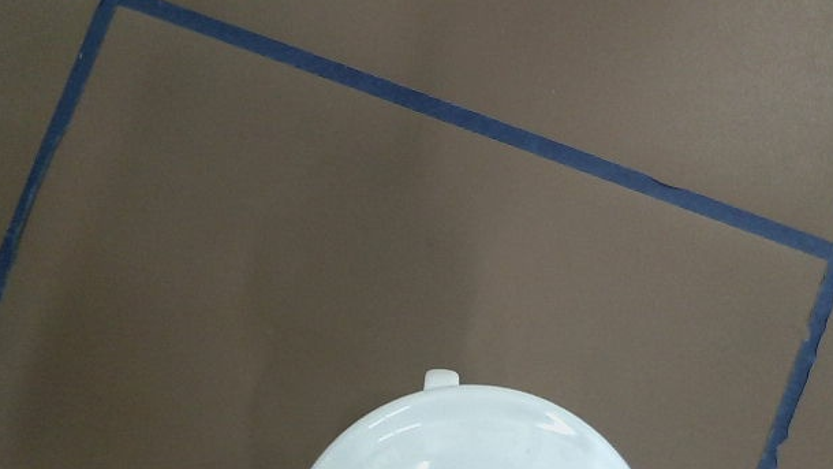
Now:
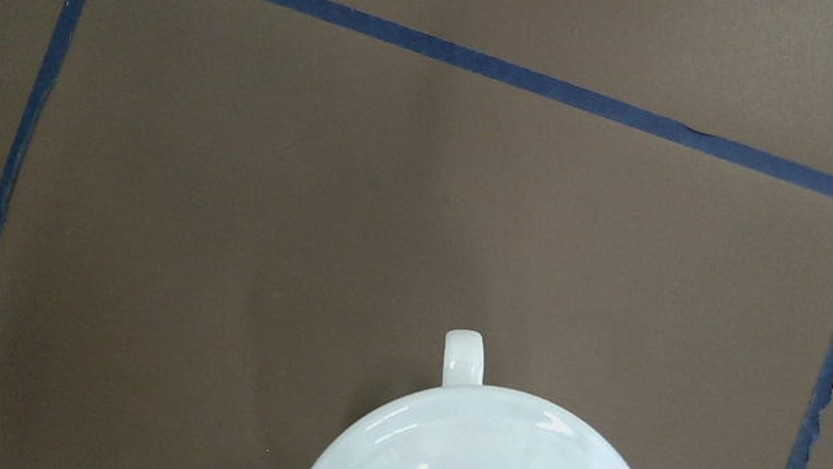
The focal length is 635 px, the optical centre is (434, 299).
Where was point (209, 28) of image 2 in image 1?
[212, 80]
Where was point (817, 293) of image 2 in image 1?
[775, 335]
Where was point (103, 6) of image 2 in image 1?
[113, 58]
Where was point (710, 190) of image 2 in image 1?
[676, 239]
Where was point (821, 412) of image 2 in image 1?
[778, 447]
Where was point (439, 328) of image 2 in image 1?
[421, 364]
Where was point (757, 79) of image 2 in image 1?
[719, 137]
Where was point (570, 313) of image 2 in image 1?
[544, 351]
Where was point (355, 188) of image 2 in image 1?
[346, 231]
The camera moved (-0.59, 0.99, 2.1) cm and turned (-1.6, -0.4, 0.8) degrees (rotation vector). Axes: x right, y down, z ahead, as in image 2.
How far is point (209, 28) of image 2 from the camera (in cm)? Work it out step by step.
Same point in image 1: (212, 80)
Lens distortion: small
Corrected for the turn = (212, 80) rotated by (1.6, 0.4, -0.8) degrees = (212, 64)
Parallax in y = 64 - 28 = 36 px
Pixels from centre = 64 - 299 = -235 px
Depth = (focal length · move down - pixels from centre · move ahead) / parallax = (635 · 0.99 - (-235) · 2.1) / 36 = (628.65 - (-493.5)) / 36 = 1122.15 / 36 = 31.2 cm
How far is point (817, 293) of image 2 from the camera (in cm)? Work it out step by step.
Same point in image 1: (775, 335)
Lens distortion: small
Corrected for the turn = (775, 335) rotated by (1.6, 0.4, -0.8) degrees = (781, 313)
Parallax in x = 781 - 817 = -36 px
Pixels from centre = 781 - 434 = 347 px
Depth = (focal length · move right - pixels from centre · move ahead) / parallax = (635 · (-0.59) - 347 · 2.1) / (-36) = (-374.65 - 728.7) / (-36) = -1103.35 / (-36) = 30.6 cm
